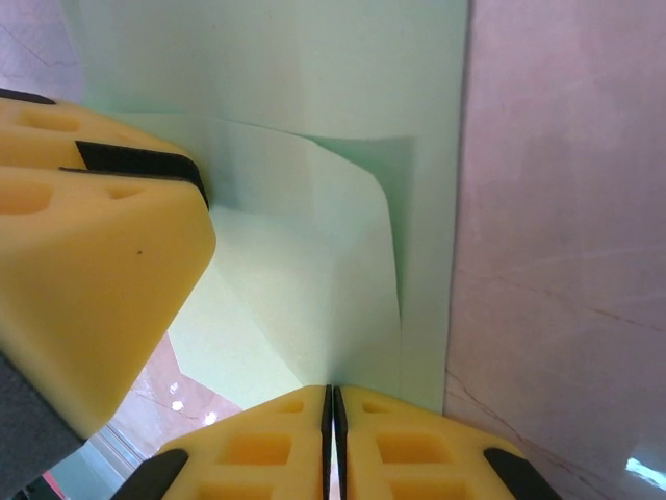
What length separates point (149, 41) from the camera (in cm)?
8.1

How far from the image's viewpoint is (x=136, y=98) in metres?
0.09

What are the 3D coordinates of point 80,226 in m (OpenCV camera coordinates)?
(-0.033, -0.003, 0.053)

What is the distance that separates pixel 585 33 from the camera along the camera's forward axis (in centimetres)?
4.1

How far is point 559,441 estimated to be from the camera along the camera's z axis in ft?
0.21

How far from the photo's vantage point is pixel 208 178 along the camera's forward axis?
0.290 feet

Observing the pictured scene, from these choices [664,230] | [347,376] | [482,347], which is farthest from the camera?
[347,376]

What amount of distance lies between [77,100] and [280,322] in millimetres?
80

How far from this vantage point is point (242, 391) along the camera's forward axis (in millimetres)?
123

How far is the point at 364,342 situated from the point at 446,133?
4.4 centimetres

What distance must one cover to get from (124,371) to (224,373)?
0.07m

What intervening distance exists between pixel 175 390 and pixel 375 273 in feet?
0.40

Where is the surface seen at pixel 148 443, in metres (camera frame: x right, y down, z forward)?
(-0.097, 0.103, 0.218)

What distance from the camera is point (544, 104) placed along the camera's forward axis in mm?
46

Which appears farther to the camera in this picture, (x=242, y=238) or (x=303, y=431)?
(x=242, y=238)

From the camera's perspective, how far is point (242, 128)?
76 millimetres

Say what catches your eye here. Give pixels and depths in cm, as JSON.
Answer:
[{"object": "paper", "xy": [312, 260], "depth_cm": 8.0}]

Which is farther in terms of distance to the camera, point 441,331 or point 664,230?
point 441,331
